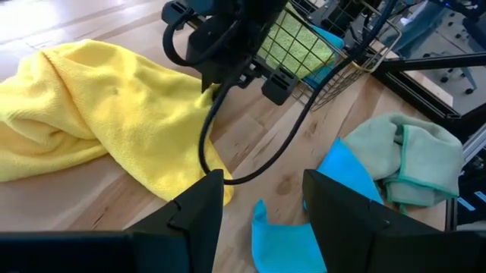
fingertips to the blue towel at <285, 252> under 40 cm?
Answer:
Yep.
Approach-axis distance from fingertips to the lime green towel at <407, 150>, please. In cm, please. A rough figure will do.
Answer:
The along-axis distance from the fingertips to the lime green towel at <407, 150> works out to 24 cm.
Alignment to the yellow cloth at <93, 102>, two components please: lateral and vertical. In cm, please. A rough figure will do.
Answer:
In the plane perpendicular to the gripper's axis, the tool must move to align with the yellow cloth at <93, 102> by 17 cm to the left and 0 cm up.
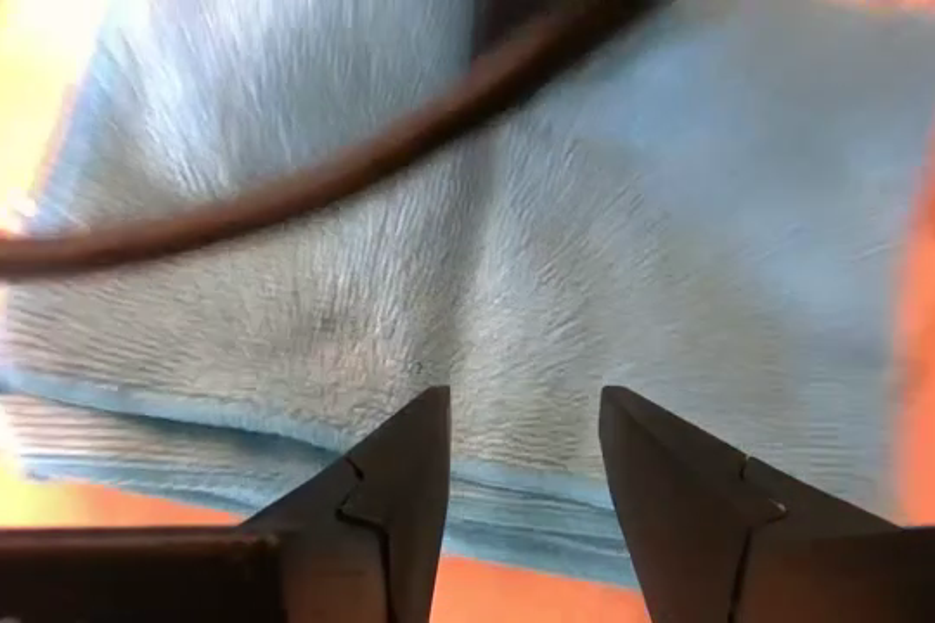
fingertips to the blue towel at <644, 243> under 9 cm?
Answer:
Yep.
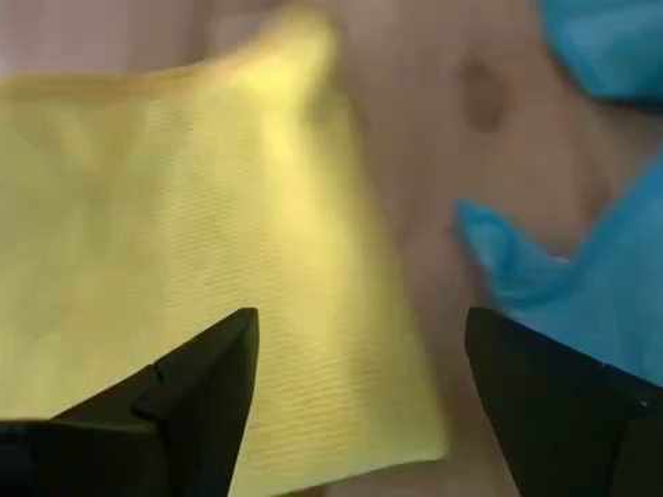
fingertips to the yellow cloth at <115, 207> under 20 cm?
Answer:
Yep.
